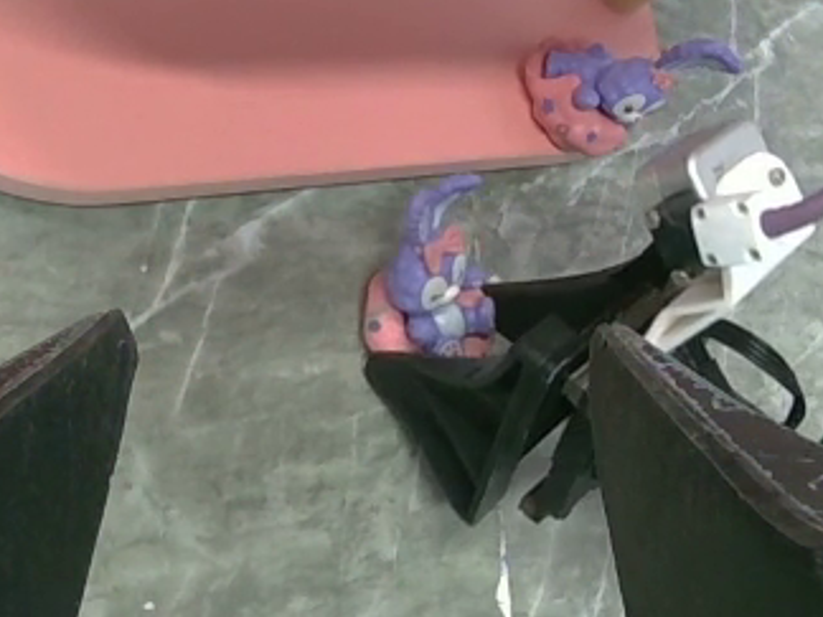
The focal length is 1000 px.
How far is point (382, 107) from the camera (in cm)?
44.0
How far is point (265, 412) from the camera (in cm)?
39.7
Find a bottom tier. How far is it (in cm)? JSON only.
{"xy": [62, 64], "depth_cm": 37.8}
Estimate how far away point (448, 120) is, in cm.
45.4
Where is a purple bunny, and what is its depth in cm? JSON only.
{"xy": [435, 285], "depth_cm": 40.4}
